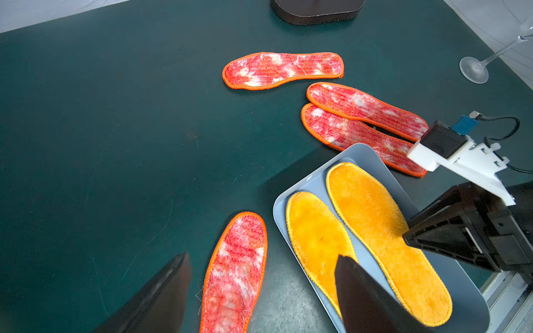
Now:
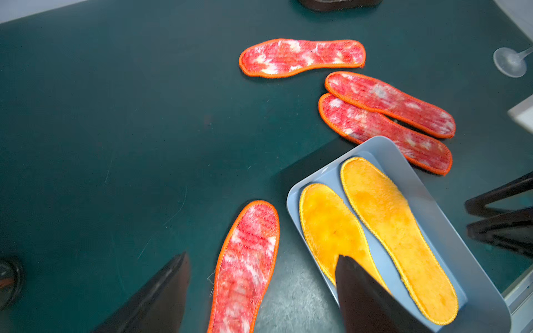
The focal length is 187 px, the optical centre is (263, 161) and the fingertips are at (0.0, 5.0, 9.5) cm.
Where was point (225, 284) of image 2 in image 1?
[213, 300]
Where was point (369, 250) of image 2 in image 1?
[355, 255]
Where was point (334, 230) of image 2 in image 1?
[320, 237]
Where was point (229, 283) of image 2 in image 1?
[217, 298]
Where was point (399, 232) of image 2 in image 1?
[386, 236]
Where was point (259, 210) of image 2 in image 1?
[246, 221]
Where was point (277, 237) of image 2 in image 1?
[265, 248]
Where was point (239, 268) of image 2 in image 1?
[227, 282]
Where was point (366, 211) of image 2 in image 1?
[350, 216]
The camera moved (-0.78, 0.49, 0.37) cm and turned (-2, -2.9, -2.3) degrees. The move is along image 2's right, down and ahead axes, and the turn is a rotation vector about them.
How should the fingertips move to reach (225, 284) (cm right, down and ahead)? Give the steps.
In image 1: (213, 300)
Lens distortion: small
With the camera's turn undone = (213, 300) rotated by (2, 2.9, 2.3) degrees = (219, 287)
Shift in x = 219 - 225 = -6 px, too small to triangulate
Depth by eye ≈ 23.7 cm
Right of the camera ≈ -4.9 cm
Down from the camera ≈ 14.6 cm
From the fingertips = (right, down, depth) - fingertips = (-4.9, 14.6, 23.7) - (0.0, 5.0, 9.5) = (-4.9, 9.6, 14.2) cm
Would closing now pinch that exact spot? no
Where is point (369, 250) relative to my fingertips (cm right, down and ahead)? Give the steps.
In image 1: (355, 255)
Lens distortion: small
With the camera's turn undone = (355, 255) rotated by (2, 2.9, 2.3) degrees = (362, 253)
Shift in x = 362 - 369 = -7 px, too small to triangulate
Depth by eye ≈ 25.6 cm
Right of the camera ≈ 14.5 cm
Down from the camera ≈ 11.5 cm
From the fingertips = (right, down, depth) - fingertips = (14.5, 11.5, 25.6) - (0.0, 5.0, 9.5) = (14.5, 6.5, 16.1) cm
Would closing now pinch that exact spot? no
